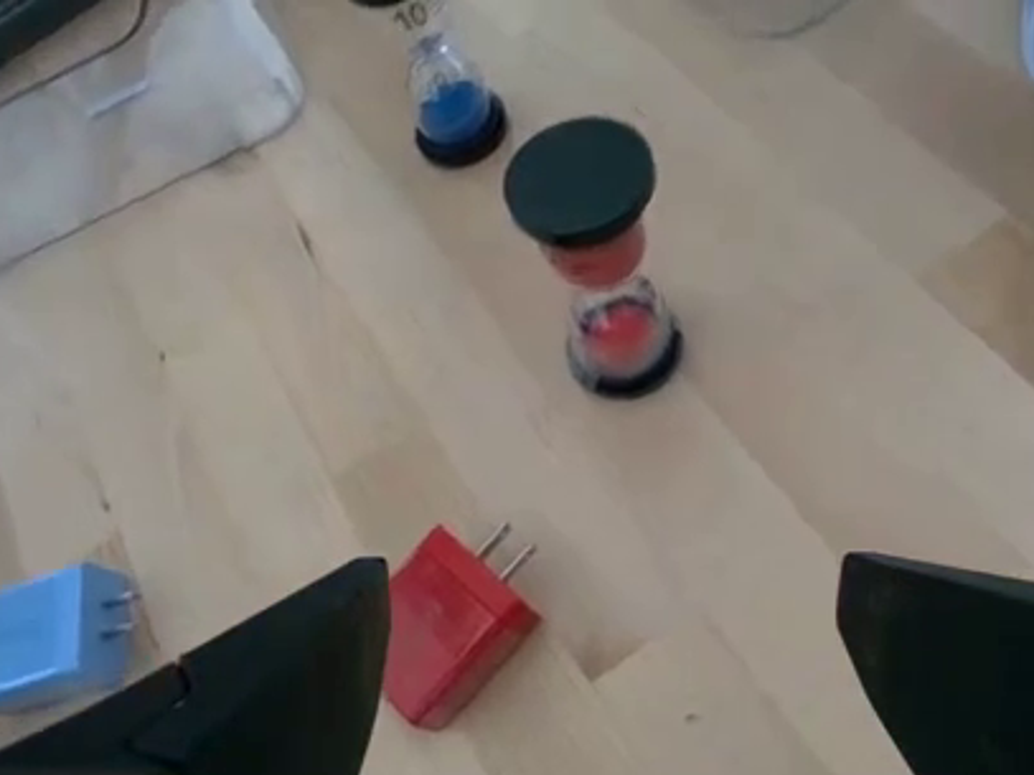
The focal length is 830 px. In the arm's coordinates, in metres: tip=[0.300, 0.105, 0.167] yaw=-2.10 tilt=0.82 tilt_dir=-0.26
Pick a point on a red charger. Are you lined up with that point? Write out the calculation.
Red charger: at (463, 621)
Spot straight below the gripper: (733, 732)
Offset right in the image ≈ -0.084 m
Offset up in the image ≈ 0.034 m
Image right, in the arm's axes = (cos(yaw), sin(yaw)) = (cos(-2.10), sin(-2.10)) = (-0.505, -0.863)
Image up, in the arm's axes = (-sin(yaw), cos(yaw)) = (0.863, -0.505)
Move = offset right × image right + offset up × image up = -0.084 × (-0.505, -0.863) + 0.034 × (0.863, -0.505) = (0.072, 0.055) m
Target = tip + move = (0.300, 0.105) + (0.072, 0.055) = (0.372, 0.160) m
Distance to move = √(0.072² + 0.055²) = 0.091 m
Lined up (within 0.02 m)? 0.091 ≥ 0.02, so no
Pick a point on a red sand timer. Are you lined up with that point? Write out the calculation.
Red sand timer: at (583, 176)
Spot straight below the gripper: (733, 732)
Offset right in the image ≈ -0.025 m
Offset up in the image ≈ 0.149 m
Image right, in the arm's axes = (cos(yaw), sin(yaw)) = (cos(-2.10), sin(-2.10)) = (-0.505, -0.863)
Image up, in the arm's axes = (-sin(yaw), cos(yaw)) = (0.863, -0.505)
Move = offset right × image right + offset up × image up = -0.025 × (-0.505, -0.863) + 0.149 × (0.863, -0.505) = (0.141, -0.054) m
Target = tip + move = (0.300, 0.105) + (0.141, -0.054) = (0.441, 0.051) m
Distance to move = √(0.141² + (-0.054)²) = 0.151 m
Lined up (within 0.02 m)? 0.151 ≥ 0.02, so no
